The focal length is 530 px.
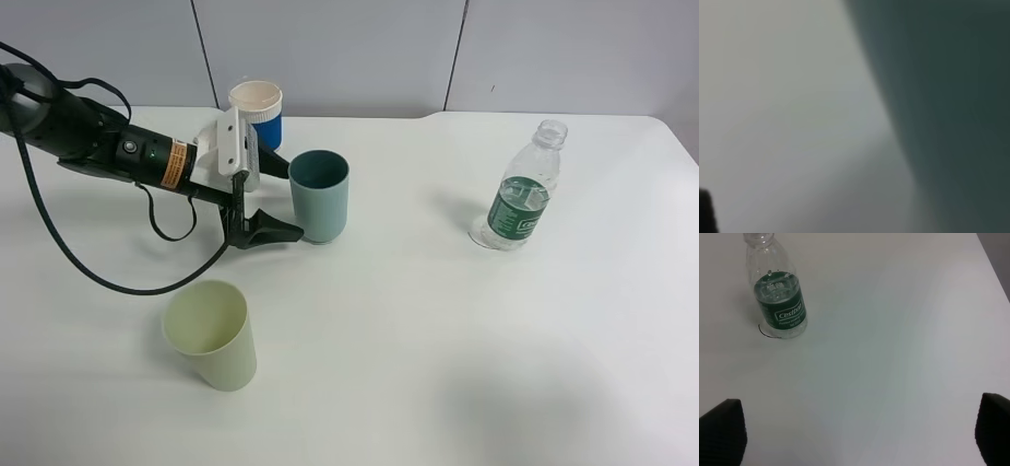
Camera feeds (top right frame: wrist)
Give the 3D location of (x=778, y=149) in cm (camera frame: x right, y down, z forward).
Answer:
(-1.9, 0.8, 13.9)

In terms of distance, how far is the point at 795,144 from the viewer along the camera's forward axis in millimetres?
139

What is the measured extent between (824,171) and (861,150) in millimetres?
10

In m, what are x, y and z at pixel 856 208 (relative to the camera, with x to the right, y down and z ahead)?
(0.001, 0.021, 0.127)

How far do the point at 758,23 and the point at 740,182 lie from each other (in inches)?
2.01

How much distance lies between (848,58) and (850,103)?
1.5 centimetres

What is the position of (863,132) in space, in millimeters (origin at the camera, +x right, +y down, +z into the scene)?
(2, 4, 136)

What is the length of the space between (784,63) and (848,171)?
0.040 m

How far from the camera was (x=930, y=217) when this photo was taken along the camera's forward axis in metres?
0.122

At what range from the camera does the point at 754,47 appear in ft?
0.521

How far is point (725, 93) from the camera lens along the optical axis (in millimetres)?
152

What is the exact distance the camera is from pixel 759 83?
15.2cm

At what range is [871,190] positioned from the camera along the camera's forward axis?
12.8cm

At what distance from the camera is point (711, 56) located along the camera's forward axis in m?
0.160

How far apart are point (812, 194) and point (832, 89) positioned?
30mm

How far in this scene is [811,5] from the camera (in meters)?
0.162

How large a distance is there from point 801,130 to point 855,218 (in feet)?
0.093

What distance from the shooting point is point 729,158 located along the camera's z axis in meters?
0.141
